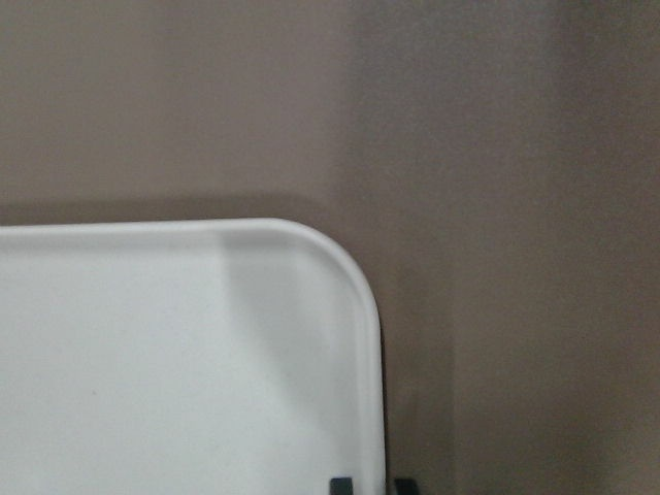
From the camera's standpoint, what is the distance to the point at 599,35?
0.129 meters

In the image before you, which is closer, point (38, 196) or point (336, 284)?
point (336, 284)

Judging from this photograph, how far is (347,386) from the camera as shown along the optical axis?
166mm

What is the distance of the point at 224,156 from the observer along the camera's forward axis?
163 millimetres

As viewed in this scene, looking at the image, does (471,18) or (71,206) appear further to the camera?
(71,206)

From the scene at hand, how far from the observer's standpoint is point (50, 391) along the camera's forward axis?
0.190 meters

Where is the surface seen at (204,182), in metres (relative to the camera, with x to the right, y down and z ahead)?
(-0.044, -0.022, 0.166)

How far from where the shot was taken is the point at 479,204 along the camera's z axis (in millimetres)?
144

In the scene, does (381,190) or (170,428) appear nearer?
(381,190)

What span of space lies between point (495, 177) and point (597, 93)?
0.114 feet

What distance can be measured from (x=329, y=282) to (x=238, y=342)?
1.60 inches

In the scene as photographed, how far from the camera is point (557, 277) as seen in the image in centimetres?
14.1

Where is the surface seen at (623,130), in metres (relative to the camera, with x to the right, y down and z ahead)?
(0.080, -0.032, 0.131)

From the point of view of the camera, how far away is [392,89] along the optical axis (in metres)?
0.145

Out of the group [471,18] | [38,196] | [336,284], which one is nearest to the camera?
[471,18]

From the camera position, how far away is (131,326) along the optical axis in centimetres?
17.9

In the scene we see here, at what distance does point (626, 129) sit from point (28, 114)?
0.667 feet

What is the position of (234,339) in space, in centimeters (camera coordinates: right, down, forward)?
(-3.5, 3.4, 17.1)

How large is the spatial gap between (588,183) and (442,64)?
54 millimetres

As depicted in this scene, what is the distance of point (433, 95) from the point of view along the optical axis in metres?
0.142

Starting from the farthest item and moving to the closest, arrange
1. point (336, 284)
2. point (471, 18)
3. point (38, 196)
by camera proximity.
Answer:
point (38, 196) > point (336, 284) > point (471, 18)

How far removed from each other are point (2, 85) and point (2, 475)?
16.0 centimetres

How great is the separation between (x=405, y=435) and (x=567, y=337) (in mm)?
61
